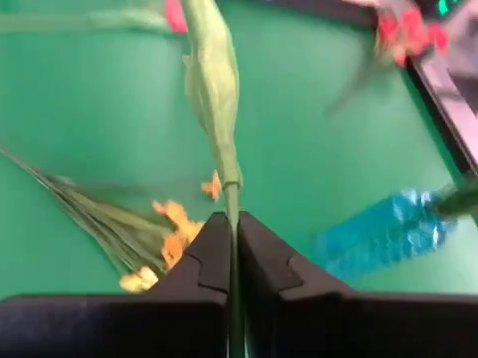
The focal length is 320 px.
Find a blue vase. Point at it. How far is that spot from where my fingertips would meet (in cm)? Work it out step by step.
Where the fingertips would meet: at (227, 231), depth ≈ 10.9 cm
Blue vase: at (395, 232), depth ≈ 27.2 cm
Forward = object depth - fingertip depth = 27.2 - 10.9 = 16.3 cm
Right of the fingertips ≈ 15.9 cm
Down from the fingertips ≈ 2.9 cm
Straight-line distance = √(forward² + right² + down²) = √(16.3² + 15.9² + 2.9²) = 23.0 cm
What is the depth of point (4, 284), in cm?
26.1
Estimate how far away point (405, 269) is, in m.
0.383
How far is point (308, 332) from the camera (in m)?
0.050
